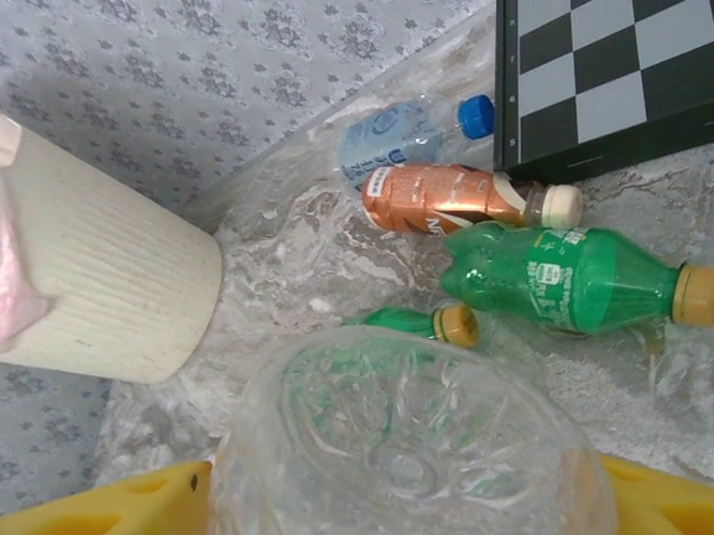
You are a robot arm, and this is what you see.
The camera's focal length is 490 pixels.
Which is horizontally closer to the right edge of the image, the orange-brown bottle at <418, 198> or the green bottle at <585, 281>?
the green bottle
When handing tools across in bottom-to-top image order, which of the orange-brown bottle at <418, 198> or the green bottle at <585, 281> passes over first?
the green bottle
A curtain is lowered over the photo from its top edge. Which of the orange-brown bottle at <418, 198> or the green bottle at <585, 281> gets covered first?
the orange-brown bottle
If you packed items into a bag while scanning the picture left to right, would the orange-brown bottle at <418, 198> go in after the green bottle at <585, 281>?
no
